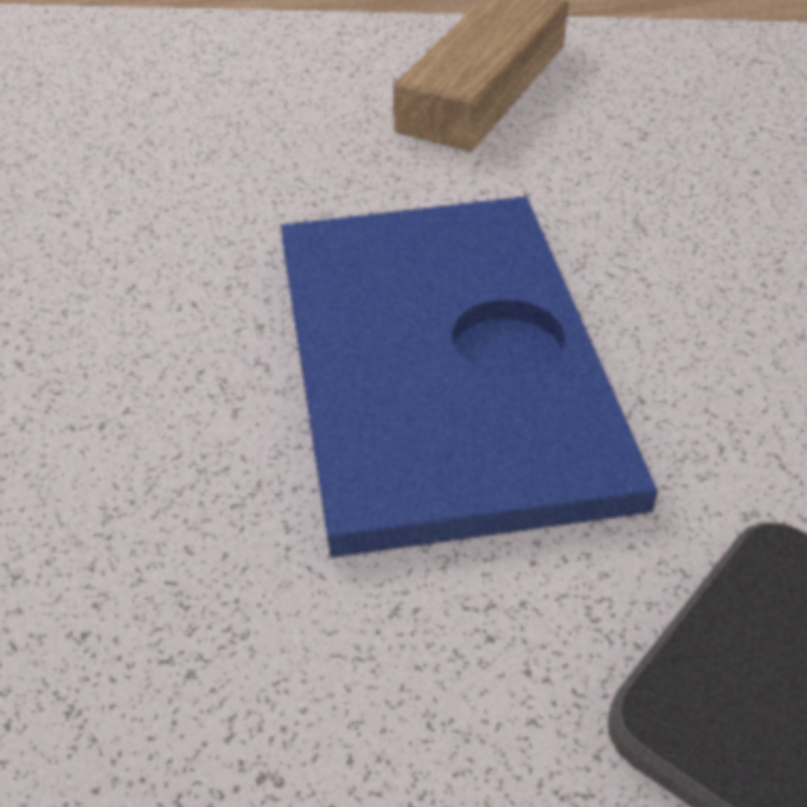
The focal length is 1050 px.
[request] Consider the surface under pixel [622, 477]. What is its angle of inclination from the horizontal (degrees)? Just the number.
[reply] 0
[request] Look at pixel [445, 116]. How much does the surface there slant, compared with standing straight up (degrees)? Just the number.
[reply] 0
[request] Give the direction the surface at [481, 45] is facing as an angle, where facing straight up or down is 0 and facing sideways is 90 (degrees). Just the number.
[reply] 0
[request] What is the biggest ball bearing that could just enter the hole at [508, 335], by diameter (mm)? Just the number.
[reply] 32
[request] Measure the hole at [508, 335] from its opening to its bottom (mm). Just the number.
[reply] 7
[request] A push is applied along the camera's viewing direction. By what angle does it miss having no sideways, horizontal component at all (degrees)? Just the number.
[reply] 45
